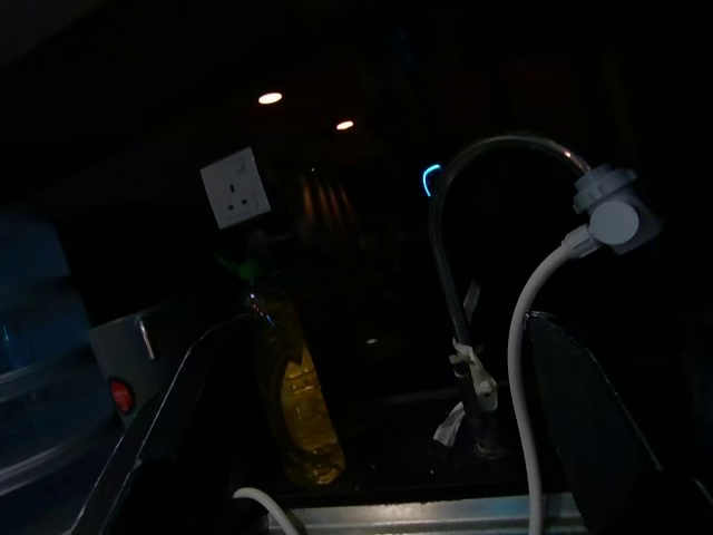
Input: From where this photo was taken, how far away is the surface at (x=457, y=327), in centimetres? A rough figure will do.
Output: 44 centimetres
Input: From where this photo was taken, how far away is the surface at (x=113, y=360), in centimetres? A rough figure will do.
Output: 49 centimetres
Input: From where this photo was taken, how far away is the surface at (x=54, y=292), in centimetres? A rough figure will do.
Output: 60 centimetres
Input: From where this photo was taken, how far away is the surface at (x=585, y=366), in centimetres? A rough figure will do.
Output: 8 centimetres
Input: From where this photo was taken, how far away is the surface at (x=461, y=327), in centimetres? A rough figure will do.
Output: 44 centimetres
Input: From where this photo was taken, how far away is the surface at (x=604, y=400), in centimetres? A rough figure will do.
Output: 7 centimetres
